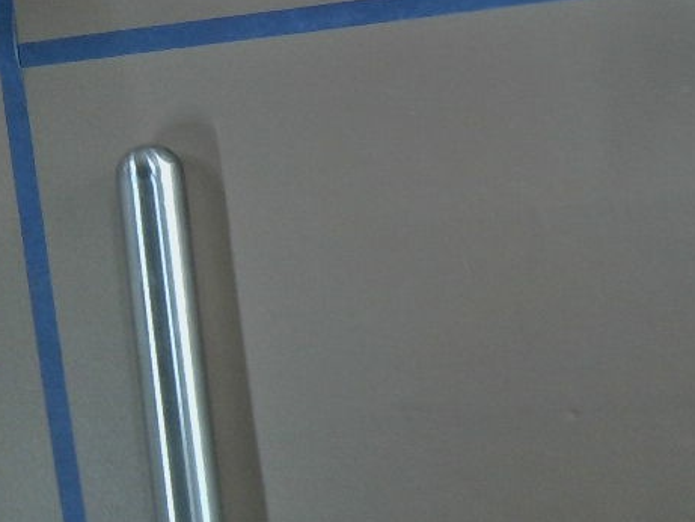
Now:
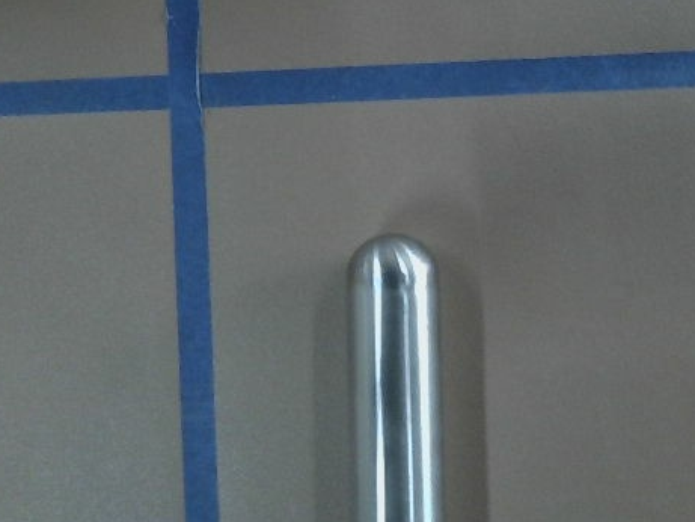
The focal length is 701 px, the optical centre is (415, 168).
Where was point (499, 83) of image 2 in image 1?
[221, 34]
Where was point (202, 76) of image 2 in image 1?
[19, 45]
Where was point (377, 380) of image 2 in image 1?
[140, 244]
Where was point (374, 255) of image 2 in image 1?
[130, 158]
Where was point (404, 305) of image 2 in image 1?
[154, 189]
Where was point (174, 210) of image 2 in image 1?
[9, 142]
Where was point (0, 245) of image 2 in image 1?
out of view
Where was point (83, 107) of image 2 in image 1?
out of view
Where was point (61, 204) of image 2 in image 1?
out of view
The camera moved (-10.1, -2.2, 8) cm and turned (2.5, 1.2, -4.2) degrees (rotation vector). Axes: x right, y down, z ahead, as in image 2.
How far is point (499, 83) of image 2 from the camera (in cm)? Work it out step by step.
Same point in image 1: (221, 34)
Lens distortion: small
Without the rotation = (221, 34) rotated by (-2.5, -1.2, 4.2) degrees = (216, 50)
Shift in x = 216 - 499 = -283 px
Pixels from centre = 216 - 415 = -199 px
Depth = (focal length * move right - pixels from centre * move ahead) / shift = (701 * (-10.1) - (-199) * 8) / (-283) = (-7080.1 - (-1592)) / (-283) = -5488.1 / (-283) = 19.4 cm
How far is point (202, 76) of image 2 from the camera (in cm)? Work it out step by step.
Same point in image 1: (19, 45)
Lens distortion: small
Without the rotation = (19, 45) rotated by (-2.5, -1.2, 4.2) degrees = (12, 46)
Shift in x = 12 - 202 = -190 px
Pixels from centre = 12 - 415 = -403 px
Depth = (focal length * move right - pixels from centre * move ahead) / shift = (701 * (-10.1) - (-403) * 8) / (-190) = (-7080.1 - (-3224)) / (-190) = -3856.1 / (-190) = 20.3 cm
